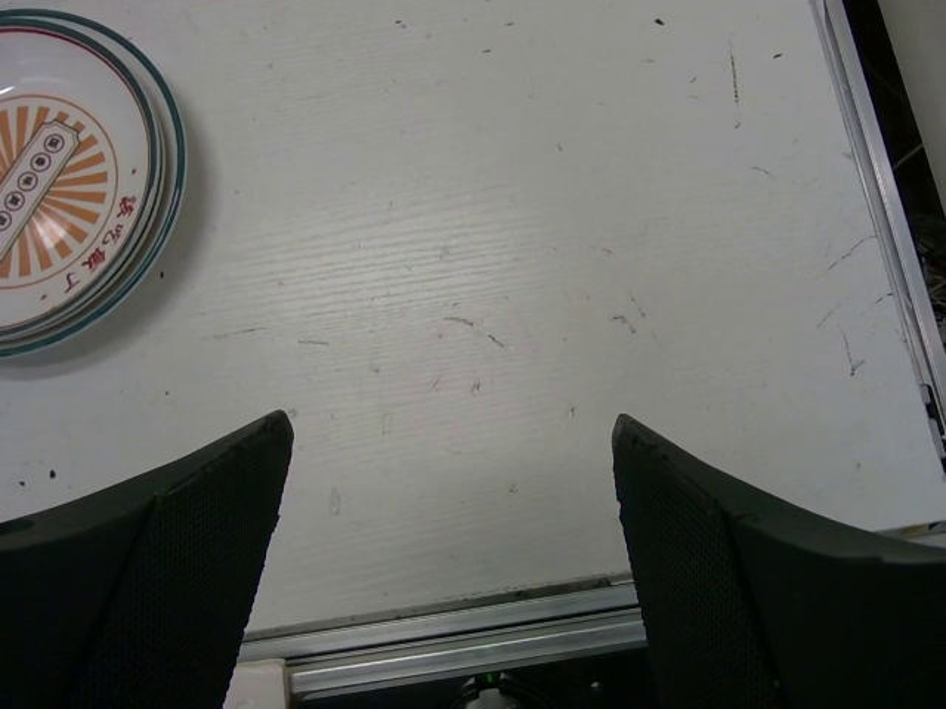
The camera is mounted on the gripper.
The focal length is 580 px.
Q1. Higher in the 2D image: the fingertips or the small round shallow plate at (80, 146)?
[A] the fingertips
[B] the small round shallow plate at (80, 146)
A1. [B]

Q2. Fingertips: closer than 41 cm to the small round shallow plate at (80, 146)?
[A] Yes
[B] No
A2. [A]

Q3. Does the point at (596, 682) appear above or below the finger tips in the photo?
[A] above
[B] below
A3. [B]

